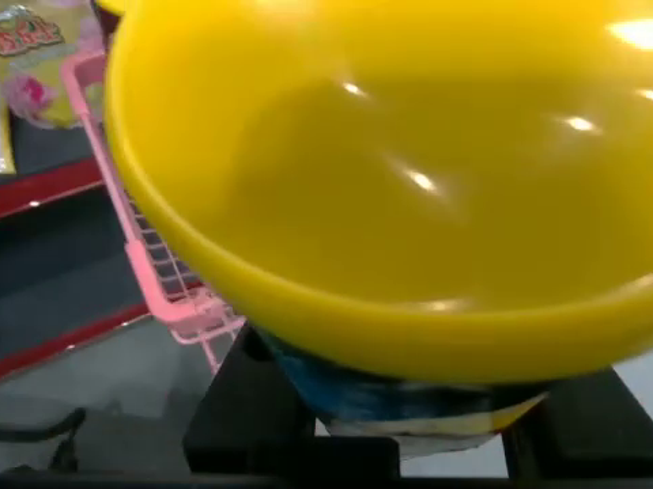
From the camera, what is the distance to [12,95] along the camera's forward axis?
24.46 inches

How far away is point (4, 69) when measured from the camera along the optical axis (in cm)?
59.1

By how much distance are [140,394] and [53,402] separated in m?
0.166

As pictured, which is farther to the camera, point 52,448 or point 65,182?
point 52,448

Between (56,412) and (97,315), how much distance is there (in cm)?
22.1

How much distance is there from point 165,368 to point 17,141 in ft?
1.864

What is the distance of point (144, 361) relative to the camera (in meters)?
1.025

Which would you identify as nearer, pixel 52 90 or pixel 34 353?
pixel 52 90

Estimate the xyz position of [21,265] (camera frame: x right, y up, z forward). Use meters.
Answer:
(-0.632, -0.044, 0.972)

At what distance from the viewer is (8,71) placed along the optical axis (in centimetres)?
59.2

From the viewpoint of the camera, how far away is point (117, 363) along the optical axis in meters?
1.016

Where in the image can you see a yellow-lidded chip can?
(444,203)

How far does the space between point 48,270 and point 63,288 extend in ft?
0.169

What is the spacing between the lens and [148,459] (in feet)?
3.151

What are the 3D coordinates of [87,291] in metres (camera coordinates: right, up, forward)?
(-0.497, -0.099, 0.966)

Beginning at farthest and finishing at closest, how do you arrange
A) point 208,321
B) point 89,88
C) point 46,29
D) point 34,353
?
point 34,353, point 46,29, point 89,88, point 208,321

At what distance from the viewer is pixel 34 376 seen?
97.8 centimetres

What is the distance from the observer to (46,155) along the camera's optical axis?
0.649 metres
